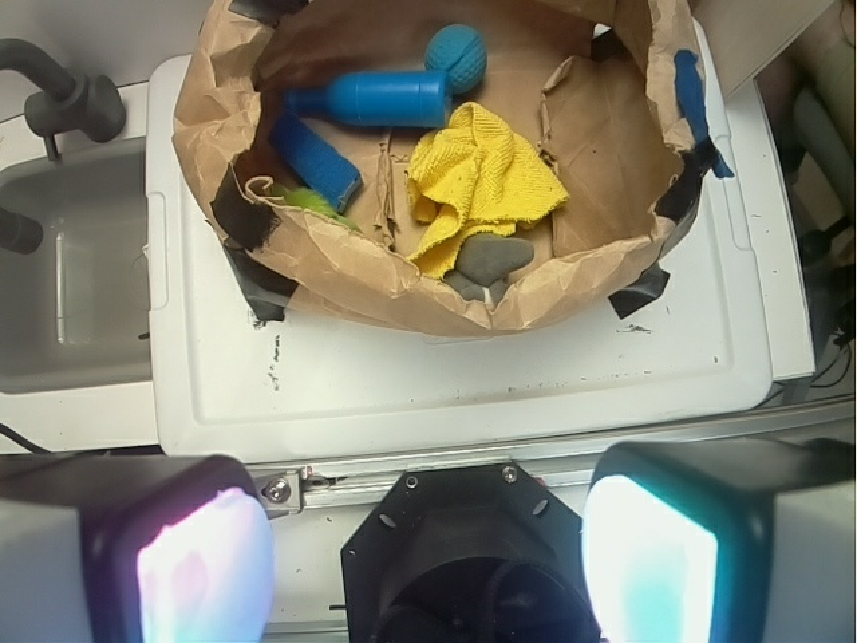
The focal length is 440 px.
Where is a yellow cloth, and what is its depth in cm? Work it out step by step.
Location: (484, 178)
Edge pixels: (413, 218), (530, 144)
Span in pixels = √((530 − 413)² + (218 − 144)²) = 138 px
Real span ≈ 8.5 cm
Distance = focal length × real span / span in pixels = 440 × 8.5 / 138 = 27.1 cm
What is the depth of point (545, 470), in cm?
27.6
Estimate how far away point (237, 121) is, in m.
0.193
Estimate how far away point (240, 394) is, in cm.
28.8
